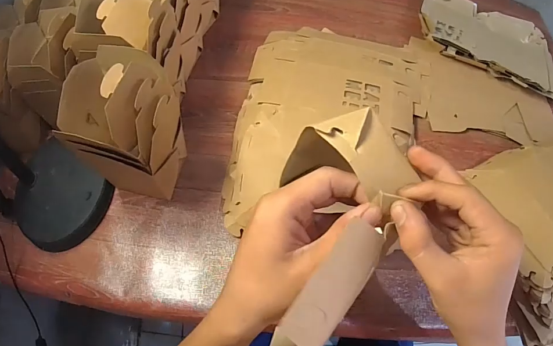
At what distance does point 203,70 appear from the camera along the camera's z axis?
539mm

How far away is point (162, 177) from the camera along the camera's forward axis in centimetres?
38.7

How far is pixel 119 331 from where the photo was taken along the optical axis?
90.3 centimetres

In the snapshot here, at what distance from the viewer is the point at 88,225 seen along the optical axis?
398mm

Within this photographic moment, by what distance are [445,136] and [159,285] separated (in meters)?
0.43

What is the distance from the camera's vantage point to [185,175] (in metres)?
0.45

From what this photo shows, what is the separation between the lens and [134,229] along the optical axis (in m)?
0.41

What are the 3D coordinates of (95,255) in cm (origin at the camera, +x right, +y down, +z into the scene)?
(-23.1, 9.1, 39.6)

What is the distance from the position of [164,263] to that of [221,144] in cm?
16.6

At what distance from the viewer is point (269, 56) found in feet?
1.71

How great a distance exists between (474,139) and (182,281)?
1.448 ft

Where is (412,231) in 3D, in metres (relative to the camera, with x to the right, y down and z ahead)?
(0.080, 0.034, 0.199)

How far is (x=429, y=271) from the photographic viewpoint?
193 mm

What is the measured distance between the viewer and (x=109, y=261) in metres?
0.39

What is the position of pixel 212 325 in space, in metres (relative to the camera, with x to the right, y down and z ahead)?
(-0.048, 0.102, 0.228)
